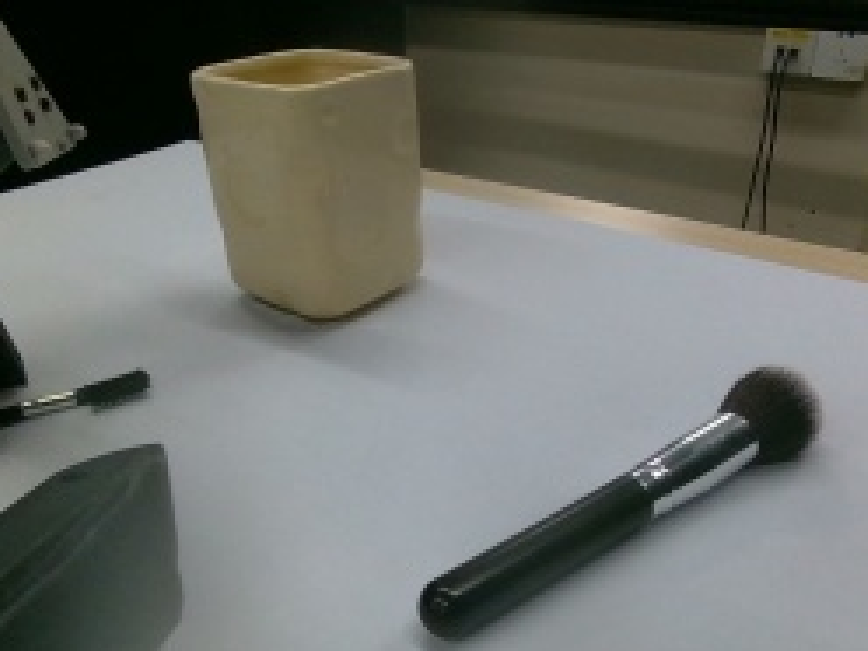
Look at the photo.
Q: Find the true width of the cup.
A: ~9.7 centimeters
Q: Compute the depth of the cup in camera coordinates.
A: ~31.0 centimeters
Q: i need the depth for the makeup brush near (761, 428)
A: ~26.2 centimeters
